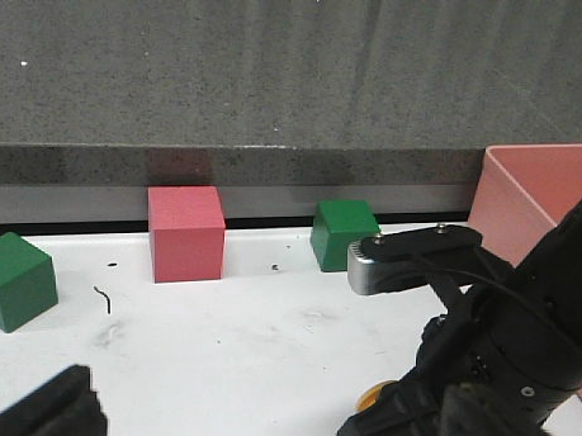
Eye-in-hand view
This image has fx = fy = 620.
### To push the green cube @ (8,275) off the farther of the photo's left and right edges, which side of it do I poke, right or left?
left

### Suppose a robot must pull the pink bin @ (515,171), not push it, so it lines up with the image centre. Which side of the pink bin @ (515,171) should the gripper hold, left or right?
left

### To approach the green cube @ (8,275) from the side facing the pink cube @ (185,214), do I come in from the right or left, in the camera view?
right

